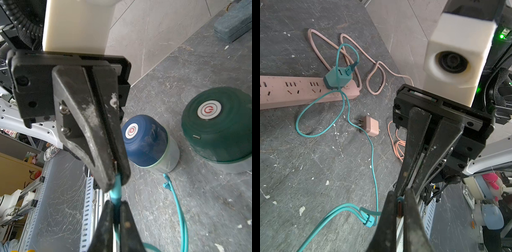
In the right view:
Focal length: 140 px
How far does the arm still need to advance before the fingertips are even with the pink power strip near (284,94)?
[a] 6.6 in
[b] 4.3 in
a
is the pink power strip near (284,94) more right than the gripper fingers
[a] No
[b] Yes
a
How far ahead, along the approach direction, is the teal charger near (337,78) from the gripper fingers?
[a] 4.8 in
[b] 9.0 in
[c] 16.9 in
b
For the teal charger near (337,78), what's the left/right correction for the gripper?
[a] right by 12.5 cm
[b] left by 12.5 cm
b
